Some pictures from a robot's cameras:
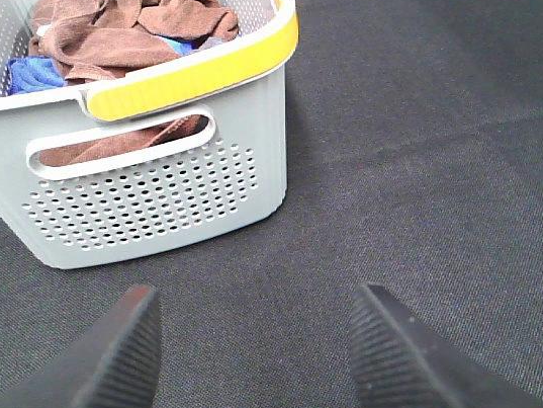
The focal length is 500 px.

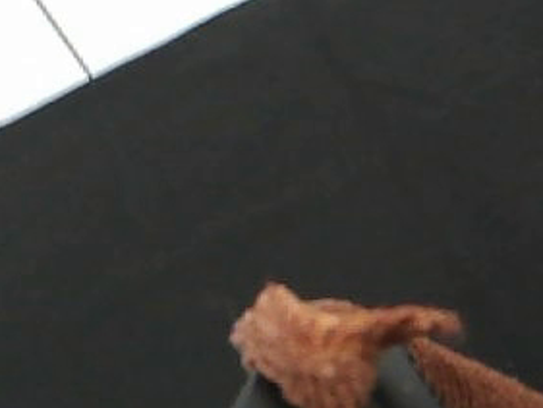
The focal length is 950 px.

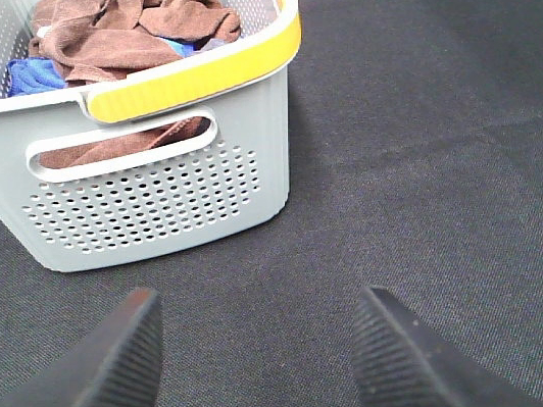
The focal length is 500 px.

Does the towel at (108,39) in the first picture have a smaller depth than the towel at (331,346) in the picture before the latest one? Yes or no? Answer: no
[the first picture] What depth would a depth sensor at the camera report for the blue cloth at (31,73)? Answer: approx. 478 millimeters
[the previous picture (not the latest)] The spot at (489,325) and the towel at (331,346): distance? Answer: approx. 510 millimeters
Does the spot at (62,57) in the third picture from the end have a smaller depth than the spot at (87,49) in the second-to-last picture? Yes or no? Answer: yes
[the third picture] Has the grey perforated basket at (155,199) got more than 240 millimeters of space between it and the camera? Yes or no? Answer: yes
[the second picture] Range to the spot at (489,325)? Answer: approx. 596 millimeters
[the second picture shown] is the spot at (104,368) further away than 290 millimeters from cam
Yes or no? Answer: yes
